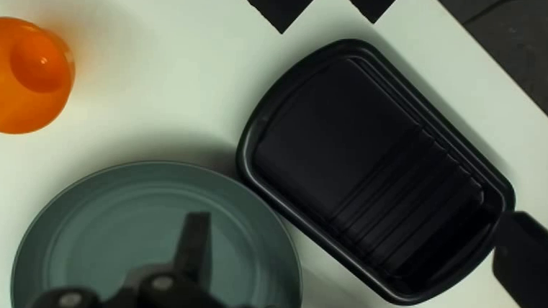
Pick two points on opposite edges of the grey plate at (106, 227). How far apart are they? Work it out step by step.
Physical size ≈ 22.7 cm
Edge pixels: (22, 241), (291, 242)
Size in pixels = √((291 - 22)² + (242 - 241)²) = 269 px
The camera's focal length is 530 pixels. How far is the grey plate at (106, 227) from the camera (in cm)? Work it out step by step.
Depth = focal length · physical size / size in pixels = 530 · 22.7 / 269 = 44.7 cm
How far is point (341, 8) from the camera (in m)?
0.436
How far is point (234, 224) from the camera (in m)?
0.474
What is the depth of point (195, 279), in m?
0.123
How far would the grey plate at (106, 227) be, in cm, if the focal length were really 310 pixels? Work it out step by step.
Depth = focal length · physical size / size in pixels = 310 · 22.7 / 269 = 26.2 cm
